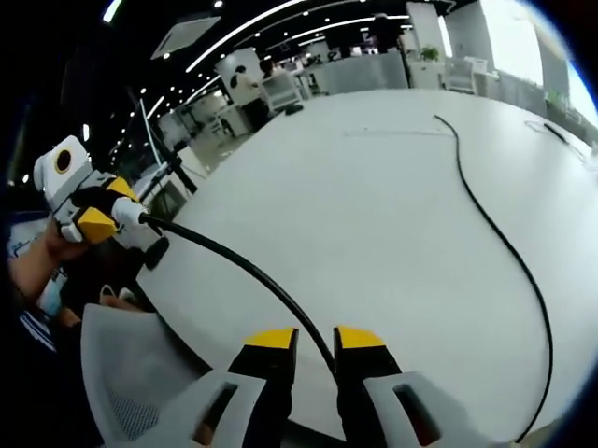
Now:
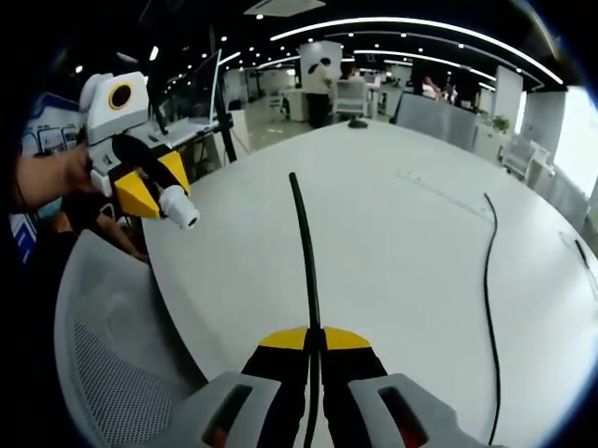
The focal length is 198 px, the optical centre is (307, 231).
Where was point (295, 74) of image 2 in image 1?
[223, 93]
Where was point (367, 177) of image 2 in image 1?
[318, 148]
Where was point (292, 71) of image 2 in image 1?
[219, 92]
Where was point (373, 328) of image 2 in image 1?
[375, 272]
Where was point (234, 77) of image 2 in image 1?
[168, 122]
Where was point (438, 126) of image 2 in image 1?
[371, 79]
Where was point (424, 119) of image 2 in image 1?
[353, 78]
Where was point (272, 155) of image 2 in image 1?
[226, 170]
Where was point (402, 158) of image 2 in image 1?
[344, 119]
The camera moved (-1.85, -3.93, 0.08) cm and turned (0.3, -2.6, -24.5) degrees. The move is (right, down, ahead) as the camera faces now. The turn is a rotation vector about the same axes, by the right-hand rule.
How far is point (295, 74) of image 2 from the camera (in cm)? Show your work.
Same point in image 1: (223, 93)
Lens distortion: too large to triangulate
Estimated depth ≈ 420.7 cm
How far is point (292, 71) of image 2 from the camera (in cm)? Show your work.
Same point in image 1: (219, 92)
Lens distortion: too large to triangulate
Estimated depth ≈ 415.4 cm
